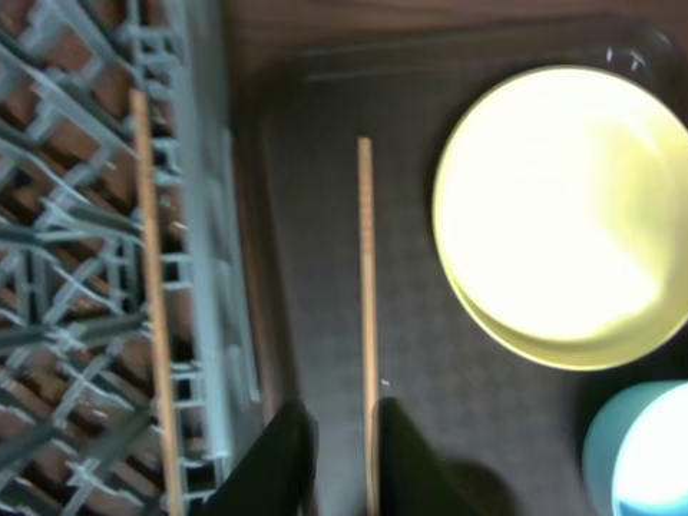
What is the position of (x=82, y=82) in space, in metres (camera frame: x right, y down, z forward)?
(-0.150, -0.101, 0.262)

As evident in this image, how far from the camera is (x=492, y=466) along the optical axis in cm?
29.0

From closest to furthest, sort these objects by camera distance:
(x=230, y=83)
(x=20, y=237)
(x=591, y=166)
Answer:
(x=20, y=237) < (x=230, y=83) < (x=591, y=166)

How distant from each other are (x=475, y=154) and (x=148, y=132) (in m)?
0.194

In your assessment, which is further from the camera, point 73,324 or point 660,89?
point 660,89

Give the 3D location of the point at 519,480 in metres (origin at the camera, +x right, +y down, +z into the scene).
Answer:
(0.110, 0.139, 0.291)

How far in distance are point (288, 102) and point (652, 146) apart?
0.770ft

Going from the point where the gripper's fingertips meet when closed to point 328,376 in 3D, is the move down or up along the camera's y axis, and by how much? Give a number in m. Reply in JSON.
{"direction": "down", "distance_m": 0.037}

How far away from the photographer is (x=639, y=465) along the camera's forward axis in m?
0.299

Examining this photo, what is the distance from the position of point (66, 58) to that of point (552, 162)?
0.303 m

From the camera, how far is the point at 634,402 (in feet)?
0.901

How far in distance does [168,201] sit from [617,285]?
28.6 centimetres

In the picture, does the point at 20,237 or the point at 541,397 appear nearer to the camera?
the point at 20,237

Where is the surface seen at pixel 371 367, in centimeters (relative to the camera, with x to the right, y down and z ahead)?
(1.7, 6.7, 28.3)

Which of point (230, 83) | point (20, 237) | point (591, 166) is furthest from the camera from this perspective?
point (591, 166)

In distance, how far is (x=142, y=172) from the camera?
25.6 cm

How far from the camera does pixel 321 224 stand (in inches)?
11.21

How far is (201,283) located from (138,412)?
122mm

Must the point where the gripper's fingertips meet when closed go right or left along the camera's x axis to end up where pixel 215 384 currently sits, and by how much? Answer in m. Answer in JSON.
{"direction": "left", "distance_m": 0.047}

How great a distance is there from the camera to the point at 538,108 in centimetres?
29.6

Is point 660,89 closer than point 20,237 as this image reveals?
No

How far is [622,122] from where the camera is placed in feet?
0.988

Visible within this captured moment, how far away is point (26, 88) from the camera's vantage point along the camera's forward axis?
0.260 m

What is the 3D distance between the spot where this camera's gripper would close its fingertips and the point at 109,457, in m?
0.155

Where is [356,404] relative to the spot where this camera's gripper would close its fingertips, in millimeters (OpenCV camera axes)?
(10, 55, 186)

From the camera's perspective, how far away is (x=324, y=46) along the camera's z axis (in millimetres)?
292

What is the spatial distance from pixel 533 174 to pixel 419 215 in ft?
0.263
